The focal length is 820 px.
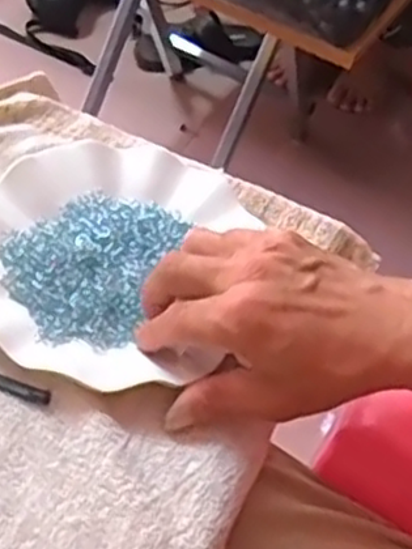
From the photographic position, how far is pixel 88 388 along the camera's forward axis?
43.5 cm

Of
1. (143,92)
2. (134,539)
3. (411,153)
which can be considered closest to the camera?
(134,539)

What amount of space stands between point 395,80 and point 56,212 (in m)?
1.420

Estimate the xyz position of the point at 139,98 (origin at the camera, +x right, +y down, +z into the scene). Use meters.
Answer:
(-0.121, -0.320, 1.459)

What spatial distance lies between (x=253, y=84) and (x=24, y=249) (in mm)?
771

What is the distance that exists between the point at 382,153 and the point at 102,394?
156.3 cm

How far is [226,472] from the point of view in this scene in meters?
0.436

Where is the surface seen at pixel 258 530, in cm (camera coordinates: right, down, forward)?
(2.9, 14.3, 48.2)

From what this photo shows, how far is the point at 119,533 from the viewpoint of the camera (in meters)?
0.403

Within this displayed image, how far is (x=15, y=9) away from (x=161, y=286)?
1.342m

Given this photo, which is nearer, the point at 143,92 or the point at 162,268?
the point at 162,268

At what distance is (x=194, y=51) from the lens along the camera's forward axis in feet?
4.618

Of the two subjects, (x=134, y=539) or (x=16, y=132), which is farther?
(x=16, y=132)

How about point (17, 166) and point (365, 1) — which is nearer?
point (17, 166)

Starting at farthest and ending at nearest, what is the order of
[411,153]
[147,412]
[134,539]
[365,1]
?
1. [411,153]
2. [365,1]
3. [147,412]
4. [134,539]

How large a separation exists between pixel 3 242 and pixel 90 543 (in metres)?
0.183

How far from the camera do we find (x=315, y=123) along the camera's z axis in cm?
190.1

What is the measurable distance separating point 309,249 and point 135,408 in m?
0.125

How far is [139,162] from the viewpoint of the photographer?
0.548m

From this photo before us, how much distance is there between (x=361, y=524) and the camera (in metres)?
0.480

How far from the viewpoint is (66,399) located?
0.441 metres

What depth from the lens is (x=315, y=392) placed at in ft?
1.361

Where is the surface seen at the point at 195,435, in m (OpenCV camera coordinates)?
(-0.006, 0.084, 0.445)
